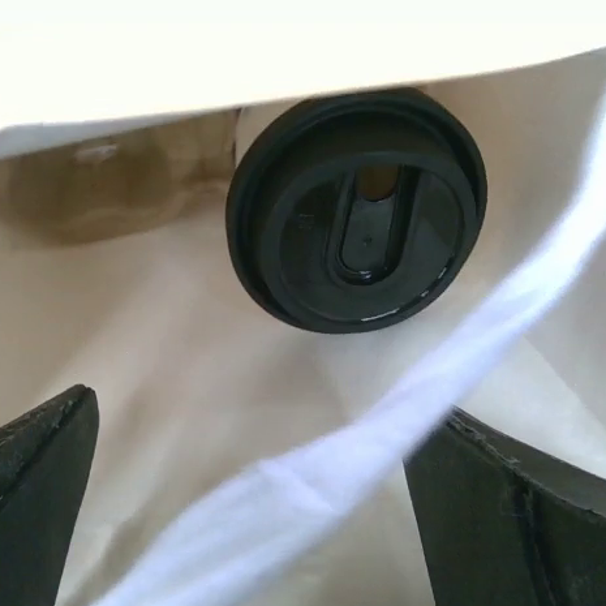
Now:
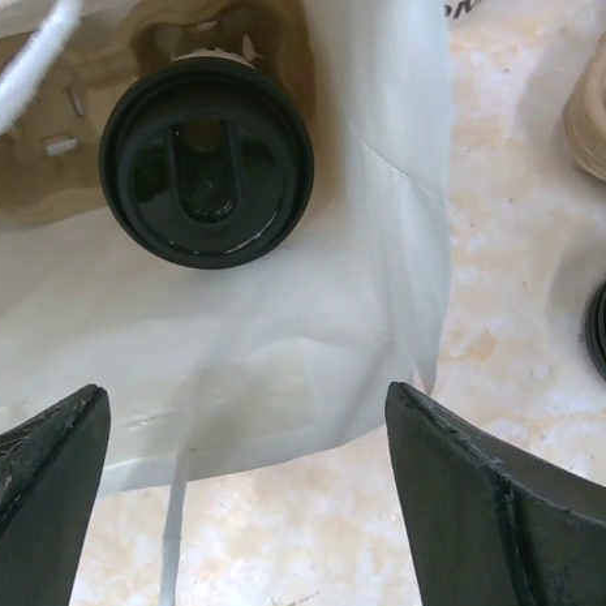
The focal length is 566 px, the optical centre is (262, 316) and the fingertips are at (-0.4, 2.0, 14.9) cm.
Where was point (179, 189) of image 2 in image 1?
[338, 248]
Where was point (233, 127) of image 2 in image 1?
[427, 176]
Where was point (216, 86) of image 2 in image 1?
[405, 123]
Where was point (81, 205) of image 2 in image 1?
[123, 226]
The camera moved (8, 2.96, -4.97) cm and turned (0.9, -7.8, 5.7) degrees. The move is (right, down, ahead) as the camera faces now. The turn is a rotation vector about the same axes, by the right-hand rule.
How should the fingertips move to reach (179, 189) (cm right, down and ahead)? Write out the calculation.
In image 1: (338, 248)
Lens distortion: small
Corrected for the turn = (338, 248) rotated by (-0.9, 7.8, -5.7) degrees = (411, 244)
Shift in x = 411 - 179 = 232 px
Pixels from centre = 411 - 262 = 149 px
Depth = (focal length × move right - pixels from centre × move ahead) / shift = (566 × 8 - 149 × (-4.97)) / 232 = (4528 - (-740.53)) / 232 = 5268.53 / 232 = 22.7 cm
Right of the camera = (x - centre x) × depth / focal length = (179 - 262) × 22.7 / 566 = -3.3 cm
Down from the camera = (y - centre y) × depth / focal length = (189 - 316) × 22.7 / 566 = -5.1 cm
Offset = (right, down, depth) - fingertips = (-3.3, -5.1, 22.7) - (-0.4, 2.0, 14.9) = (-2.9, -7.1, 7.8) cm
Between the fingers? no
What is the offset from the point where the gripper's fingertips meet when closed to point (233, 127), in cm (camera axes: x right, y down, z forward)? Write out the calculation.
In image 1: (427, 176)
Lens distortion: small
Corrected for the turn = (427, 176) rotated by (-0.9, 7.8, -5.7) degrees = (498, 158)
Shift in x = 498 - 233 = 265 px
Pixels from centre = 498 - 262 = 236 px
Depth = (focal length × move right - pixels from centre × move ahead) / shift = (566 × 8 - 236 × (-4.97)) / 265 = (4528 - (-1172.92)) / 265 = 5700.92 / 265 = 21.5 cm
Right of the camera = (x - centre x) × depth / focal length = (233 - 262) × 21.5 / 566 = -1.1 cm
Down from the camera = (y - centre y) × depth / focal length = (127 - 316) × 21.5 / 566 = -7.2 cm
Offset = (right, down, depth) - fingertips = (-1.1, -7.2, 21.5) - (-0.4, 2.0, 14.9) = (-0.7, -9.2, 6.6) cm
Between the fingers? no
